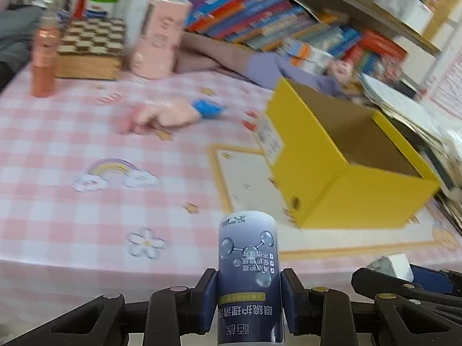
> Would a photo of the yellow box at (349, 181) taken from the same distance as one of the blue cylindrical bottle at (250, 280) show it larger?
yes
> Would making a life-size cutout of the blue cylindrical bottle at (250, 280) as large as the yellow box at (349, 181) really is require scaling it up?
yes
